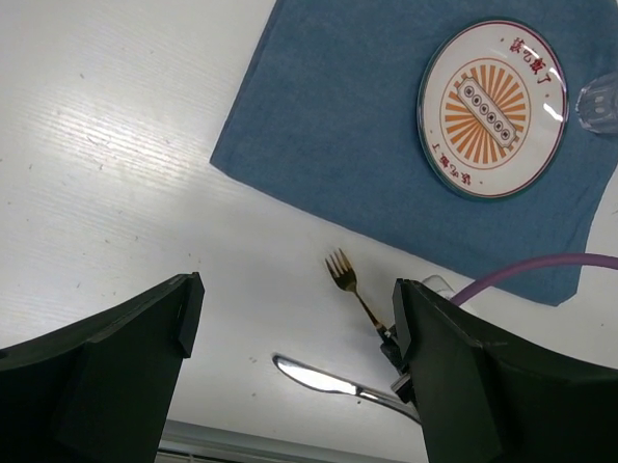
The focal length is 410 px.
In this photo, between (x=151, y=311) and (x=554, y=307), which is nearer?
(x=151, y=311)

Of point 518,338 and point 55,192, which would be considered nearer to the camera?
point 518,338

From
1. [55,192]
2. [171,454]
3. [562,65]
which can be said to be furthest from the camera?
[562,65]

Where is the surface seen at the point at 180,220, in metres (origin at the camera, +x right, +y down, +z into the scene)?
(-0.126, -0.011, 0.399)

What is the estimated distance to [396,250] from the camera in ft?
1.523

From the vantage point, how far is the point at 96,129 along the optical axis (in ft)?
1.220

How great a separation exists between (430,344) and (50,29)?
1.344ft

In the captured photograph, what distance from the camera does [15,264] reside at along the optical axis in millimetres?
366

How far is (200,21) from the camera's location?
38.5cm

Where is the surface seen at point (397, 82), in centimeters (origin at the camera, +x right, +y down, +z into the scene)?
(9.4, -15.9, 43.6)

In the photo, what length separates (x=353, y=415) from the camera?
0.474 metres

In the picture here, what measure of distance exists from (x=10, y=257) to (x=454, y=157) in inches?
18.03

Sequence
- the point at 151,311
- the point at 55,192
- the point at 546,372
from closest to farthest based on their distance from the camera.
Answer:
the point at 546,372 < the point at 151,311 < the point at 55,192

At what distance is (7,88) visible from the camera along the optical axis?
1.151 ft

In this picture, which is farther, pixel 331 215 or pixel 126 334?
pixel 331 215

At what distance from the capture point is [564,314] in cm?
54.3

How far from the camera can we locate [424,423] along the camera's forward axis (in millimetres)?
118

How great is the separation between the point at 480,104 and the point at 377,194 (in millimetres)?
162

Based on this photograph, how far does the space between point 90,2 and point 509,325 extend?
1.893ft

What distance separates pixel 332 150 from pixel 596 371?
0.374 metres

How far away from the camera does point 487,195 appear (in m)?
0.472

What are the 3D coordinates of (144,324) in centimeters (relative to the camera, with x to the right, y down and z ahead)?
(-4.4, 2.5, 10.8)

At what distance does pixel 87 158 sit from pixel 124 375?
33.3cm
